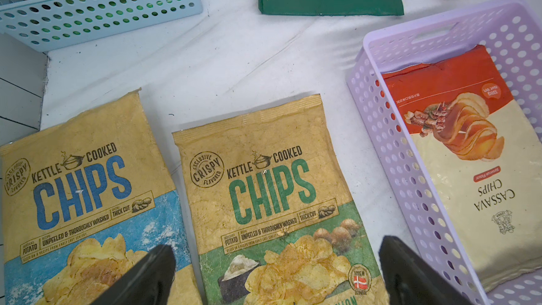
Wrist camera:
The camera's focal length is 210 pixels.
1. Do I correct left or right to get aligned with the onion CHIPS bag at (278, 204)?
Right
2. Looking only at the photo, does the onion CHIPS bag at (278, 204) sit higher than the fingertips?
Yes
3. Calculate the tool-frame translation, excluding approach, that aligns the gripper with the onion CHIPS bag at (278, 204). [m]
0.02 meters to the right; 0.11 meters down
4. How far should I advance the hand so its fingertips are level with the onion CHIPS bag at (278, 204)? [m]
Around 0.14 meters
